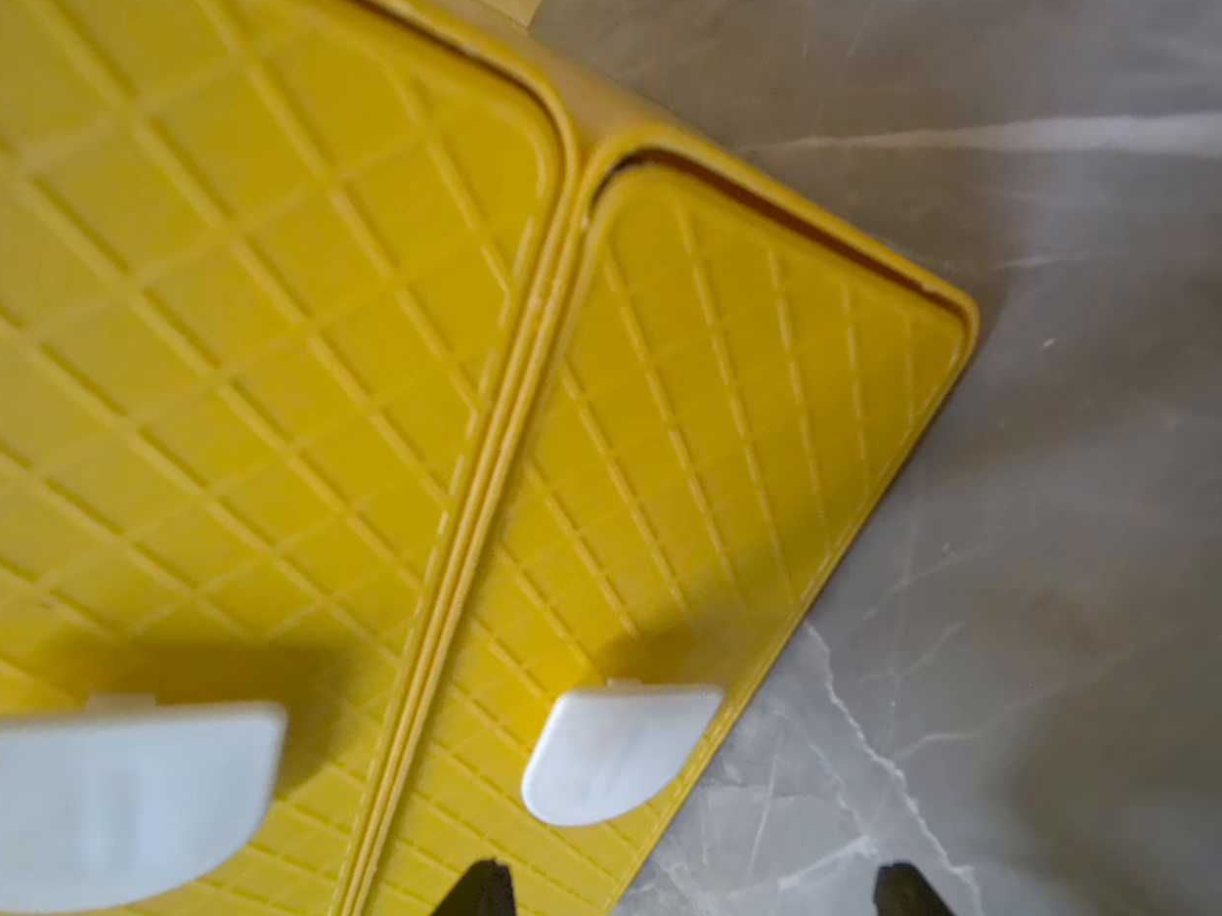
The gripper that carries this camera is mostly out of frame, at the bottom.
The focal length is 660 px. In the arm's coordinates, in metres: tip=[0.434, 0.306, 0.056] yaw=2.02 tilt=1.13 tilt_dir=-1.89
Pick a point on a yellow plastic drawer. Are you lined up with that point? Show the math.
Yellow plastic drawer: pixel (754, 369)
Spot straight below the gripper: (900, 854)
Gap right in the image ≈ 0.016 m, after correcting for the viewing angle (in raw pixels, the point is left of the landing spot)
Gap up in the image ≈ 0.071 m
Image right, in the arm's axes = (cos(yaw), sin(yaw)) = (cos(2.02), sin(2.02)) = (-0.434, 0.901)
Image up, in the arm's axes = (-sin(yaw), cos(yaw)) = (-0.901, -0.434)
Move = gap right * image right + gap up * image up = 0.016 * (-0.434, 0.901) + 0.071 * (-0.901, -0.434) = (-0.071, -0.016) m
Target = tip + move = (0.434, 0.306) + (-0.071, -0.016) = (0.363, 0.290) m
Distance to move = sqrt((-0.071)^2 + (-0.016)^2) = 0.073 m
Lined up (within 0.02 m)? 0.073 >= 0.02, so no
